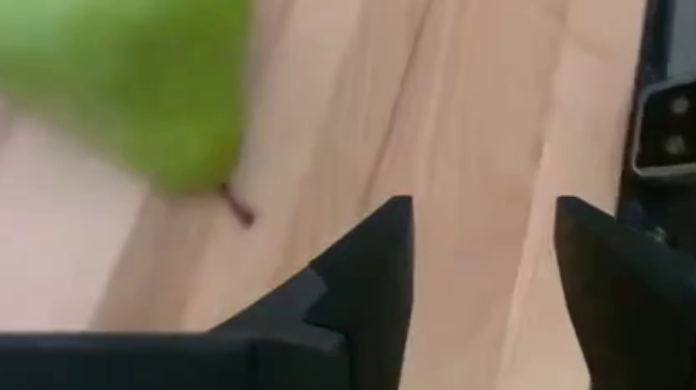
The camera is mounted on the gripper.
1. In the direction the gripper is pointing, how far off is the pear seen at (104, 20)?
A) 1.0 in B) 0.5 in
A
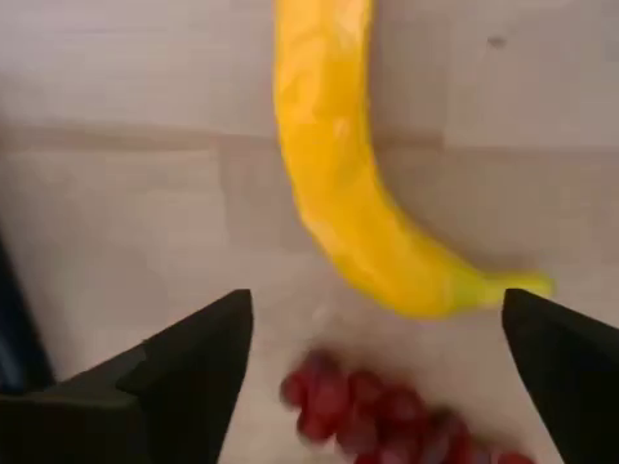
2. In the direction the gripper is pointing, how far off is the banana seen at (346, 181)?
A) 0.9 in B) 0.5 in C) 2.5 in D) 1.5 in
D
